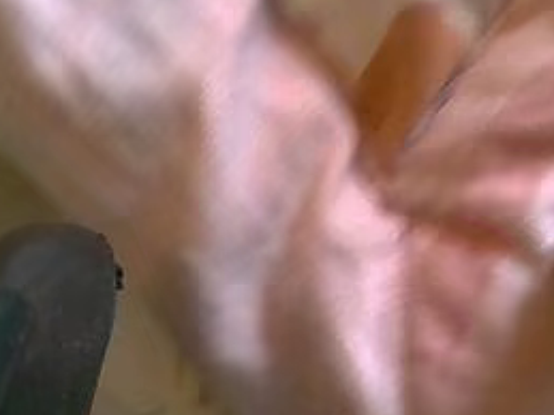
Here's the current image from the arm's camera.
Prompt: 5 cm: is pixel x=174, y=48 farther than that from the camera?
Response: yes

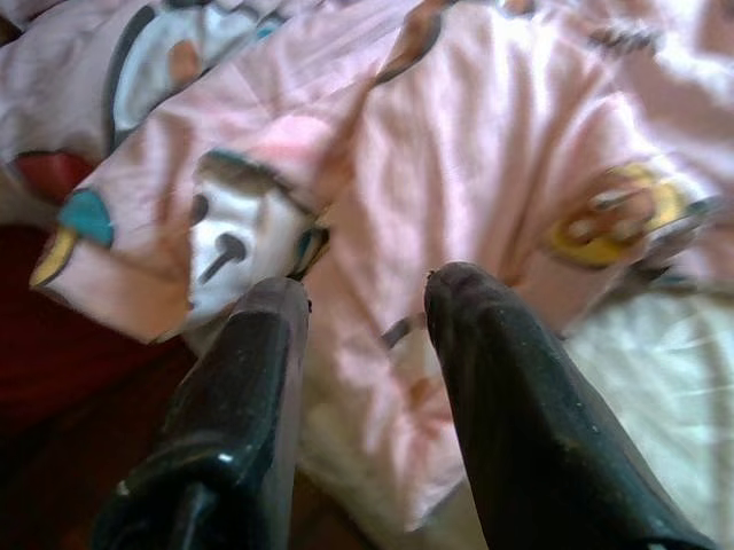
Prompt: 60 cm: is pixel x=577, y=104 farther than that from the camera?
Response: no

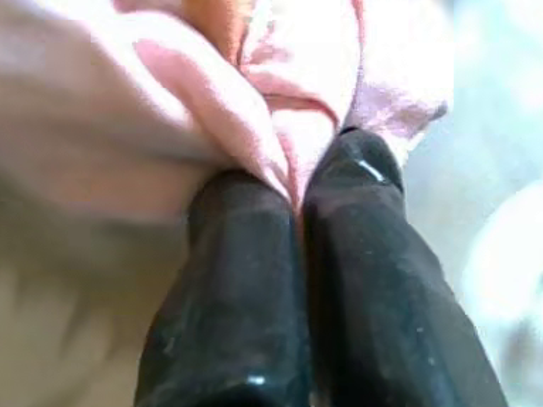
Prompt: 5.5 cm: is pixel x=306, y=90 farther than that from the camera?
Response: yes

